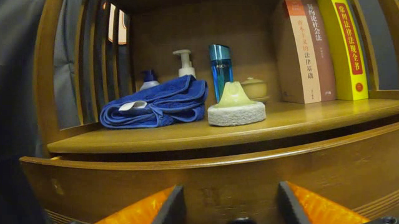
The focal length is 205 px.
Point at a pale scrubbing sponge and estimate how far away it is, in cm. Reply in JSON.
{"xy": [235, 108], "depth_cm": 26.7}
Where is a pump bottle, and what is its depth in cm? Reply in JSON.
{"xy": [184, 63], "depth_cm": 57.3}
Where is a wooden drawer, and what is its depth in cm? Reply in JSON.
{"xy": [322, 175], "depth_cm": 15.8}
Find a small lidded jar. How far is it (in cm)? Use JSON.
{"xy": [253, 89], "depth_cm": 51.5}
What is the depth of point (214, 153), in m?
0.225
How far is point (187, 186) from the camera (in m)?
0.156
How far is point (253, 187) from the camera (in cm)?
15.6
